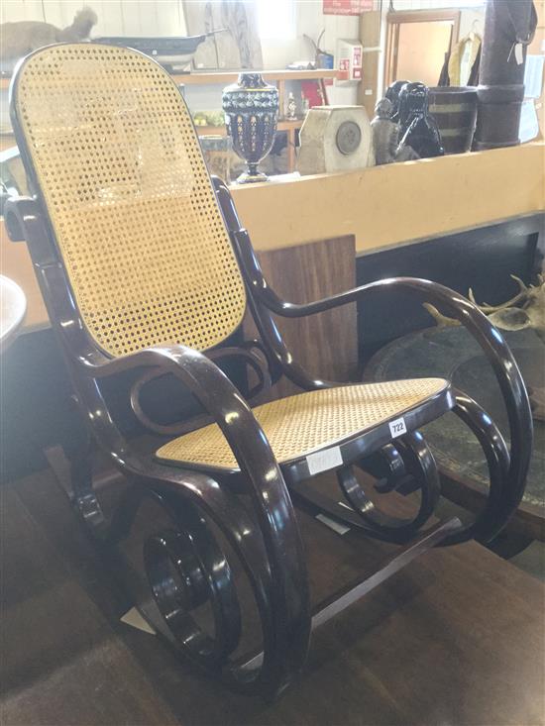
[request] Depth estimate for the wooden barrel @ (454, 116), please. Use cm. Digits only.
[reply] 320.2
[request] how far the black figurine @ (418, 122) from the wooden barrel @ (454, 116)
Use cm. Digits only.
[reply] 23.7
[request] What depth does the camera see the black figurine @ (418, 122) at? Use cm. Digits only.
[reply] 303.4
